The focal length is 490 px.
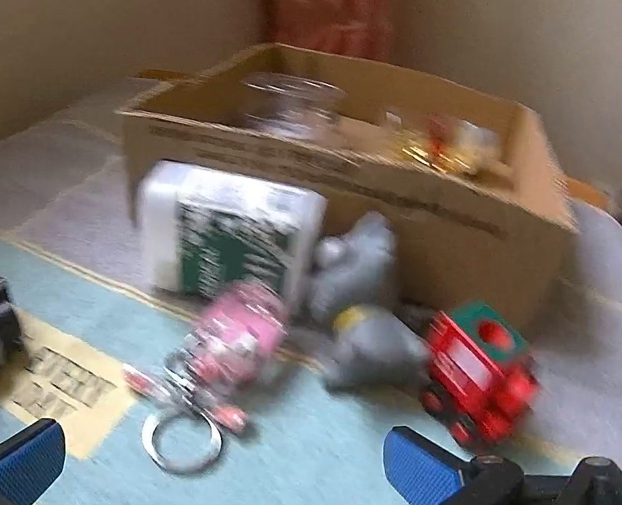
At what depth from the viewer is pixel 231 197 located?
0.740 feet

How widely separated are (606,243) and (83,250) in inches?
16.48

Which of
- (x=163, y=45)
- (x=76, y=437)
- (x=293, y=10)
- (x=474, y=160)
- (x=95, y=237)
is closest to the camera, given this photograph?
(x=76, y=437)

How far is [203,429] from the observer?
0.638 ft

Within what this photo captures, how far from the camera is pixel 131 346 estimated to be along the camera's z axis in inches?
8.82

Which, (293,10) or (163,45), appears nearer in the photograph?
(163,45)

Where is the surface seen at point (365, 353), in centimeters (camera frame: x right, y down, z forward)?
(2.3, 4.1, 20.4)

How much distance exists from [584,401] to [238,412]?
7.50 inches

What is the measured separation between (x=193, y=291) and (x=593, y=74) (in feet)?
3.836

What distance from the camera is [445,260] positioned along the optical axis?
249 mm

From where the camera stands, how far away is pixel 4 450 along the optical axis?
86mm

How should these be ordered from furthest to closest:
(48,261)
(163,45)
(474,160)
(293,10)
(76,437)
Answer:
(293,10), (163,45), (474,160), (48,261), (76,437)

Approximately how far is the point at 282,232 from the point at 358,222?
0.050m

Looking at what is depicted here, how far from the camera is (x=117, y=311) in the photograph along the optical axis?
0.791 ft

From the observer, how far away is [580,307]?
0.307 m

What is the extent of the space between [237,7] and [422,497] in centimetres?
91.5

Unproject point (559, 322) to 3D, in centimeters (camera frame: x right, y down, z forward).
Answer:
(16.2, 4.0, 29.0)

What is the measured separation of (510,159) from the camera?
443 mm

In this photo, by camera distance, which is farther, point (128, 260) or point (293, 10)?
point (293, 10)

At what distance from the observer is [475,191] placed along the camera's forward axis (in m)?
0.227

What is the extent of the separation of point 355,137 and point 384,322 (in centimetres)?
25.6

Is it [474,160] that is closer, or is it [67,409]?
[67,409]

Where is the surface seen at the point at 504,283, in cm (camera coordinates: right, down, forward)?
(10.2, 1.4, 24.5)
